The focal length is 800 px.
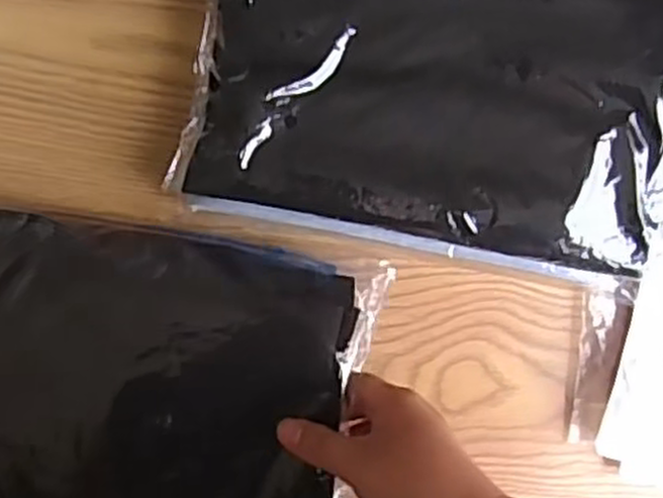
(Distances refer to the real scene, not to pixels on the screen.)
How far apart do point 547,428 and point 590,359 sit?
54 mm

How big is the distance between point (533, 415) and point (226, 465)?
0.683ft

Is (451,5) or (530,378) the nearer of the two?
(451,5)

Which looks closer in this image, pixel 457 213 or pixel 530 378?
pixel 457 213

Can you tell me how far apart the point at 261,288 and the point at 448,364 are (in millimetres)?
148

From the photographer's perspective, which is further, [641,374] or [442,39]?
[641,374]

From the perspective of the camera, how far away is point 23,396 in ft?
1.406

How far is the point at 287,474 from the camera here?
1.440 ft

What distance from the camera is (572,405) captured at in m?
0.520

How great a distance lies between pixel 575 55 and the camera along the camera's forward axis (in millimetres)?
439

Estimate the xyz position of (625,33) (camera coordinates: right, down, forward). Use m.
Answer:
(0.167, -0.122, 0.437)

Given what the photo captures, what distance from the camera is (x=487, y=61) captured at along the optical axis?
0.440 m

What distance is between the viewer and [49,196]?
0.485 meters

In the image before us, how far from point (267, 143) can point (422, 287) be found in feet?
0.478

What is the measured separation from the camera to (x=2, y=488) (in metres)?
0.433

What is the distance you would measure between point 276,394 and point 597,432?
21.4 centimetres

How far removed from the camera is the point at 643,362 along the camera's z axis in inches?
19.91

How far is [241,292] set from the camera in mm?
433

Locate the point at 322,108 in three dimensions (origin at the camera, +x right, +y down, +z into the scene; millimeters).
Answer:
(-4, -79, 441)

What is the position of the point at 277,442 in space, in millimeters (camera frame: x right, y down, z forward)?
(-28, 102, 436)

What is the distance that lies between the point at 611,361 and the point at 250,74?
0.292 m
